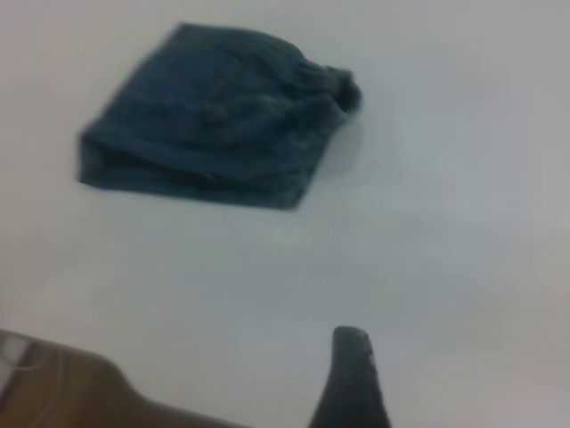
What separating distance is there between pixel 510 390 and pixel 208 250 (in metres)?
0.282

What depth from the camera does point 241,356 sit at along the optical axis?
458 mm

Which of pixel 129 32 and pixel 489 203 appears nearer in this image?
pixel 489 203

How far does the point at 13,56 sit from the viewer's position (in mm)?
699

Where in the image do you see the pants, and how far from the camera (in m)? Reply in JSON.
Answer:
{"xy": [215, 115], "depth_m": 0.505}

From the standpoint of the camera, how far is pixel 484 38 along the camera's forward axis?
61.8 cm

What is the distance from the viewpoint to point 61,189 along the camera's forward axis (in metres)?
0.575

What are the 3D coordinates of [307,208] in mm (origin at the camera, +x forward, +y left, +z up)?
(527, -27, 10)

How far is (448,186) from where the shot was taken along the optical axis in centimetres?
52.1

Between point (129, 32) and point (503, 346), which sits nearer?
point (503, 346)

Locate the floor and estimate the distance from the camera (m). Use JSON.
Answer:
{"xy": [53, 383], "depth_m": 0.469}

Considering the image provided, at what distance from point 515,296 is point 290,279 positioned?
19.0 cm

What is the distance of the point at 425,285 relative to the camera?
0.471 meters

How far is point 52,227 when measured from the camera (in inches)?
21.71

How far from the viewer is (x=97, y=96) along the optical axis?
643 mm

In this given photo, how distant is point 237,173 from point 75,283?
185 millimetres

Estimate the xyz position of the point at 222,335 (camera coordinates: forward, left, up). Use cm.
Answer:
(46.9, 5.0, -10.1)

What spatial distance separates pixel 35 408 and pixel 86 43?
45.3 centimetres
